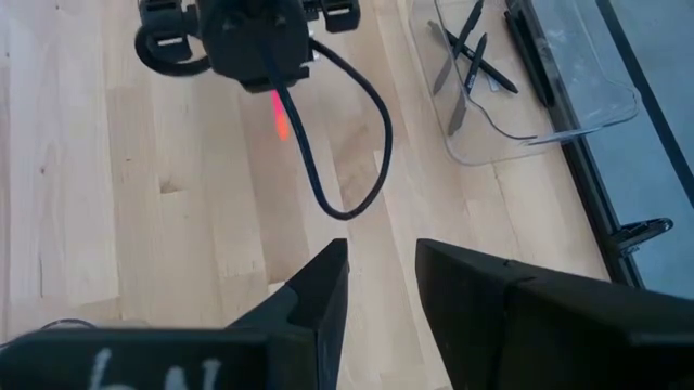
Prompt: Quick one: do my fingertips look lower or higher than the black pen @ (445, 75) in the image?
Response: lower

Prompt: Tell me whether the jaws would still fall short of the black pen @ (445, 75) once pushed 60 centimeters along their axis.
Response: no

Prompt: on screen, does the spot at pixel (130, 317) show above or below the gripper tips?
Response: below

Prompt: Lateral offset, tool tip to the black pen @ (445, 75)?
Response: right by 4.7 inches

